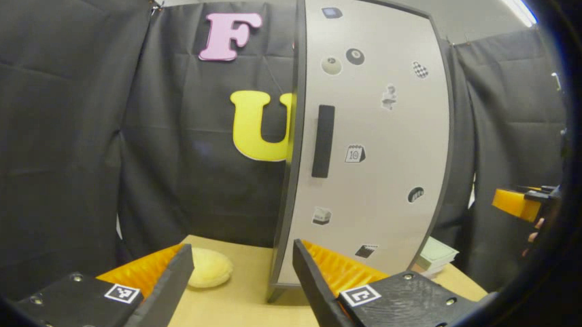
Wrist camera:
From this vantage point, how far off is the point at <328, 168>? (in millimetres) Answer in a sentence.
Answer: The z-distance from the camera to the point at <328, 168> is 424 millimetres.
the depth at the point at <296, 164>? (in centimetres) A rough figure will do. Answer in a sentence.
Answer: The camera is separated from the point at <296, 164> by 43 centimetres.
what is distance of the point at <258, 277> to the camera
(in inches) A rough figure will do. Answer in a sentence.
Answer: The camera sees the point at <258, 277> at a depth of 26 inches.
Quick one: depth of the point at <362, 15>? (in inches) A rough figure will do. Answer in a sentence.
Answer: In this image, the depth of the point at <362, 15> is roughly 15 inches.
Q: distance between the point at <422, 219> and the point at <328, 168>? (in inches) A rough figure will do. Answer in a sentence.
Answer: distance from the point at <422, 219> to the point at <328, 168> is roughly 11 inches
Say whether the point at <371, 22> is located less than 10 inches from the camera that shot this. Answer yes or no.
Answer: no
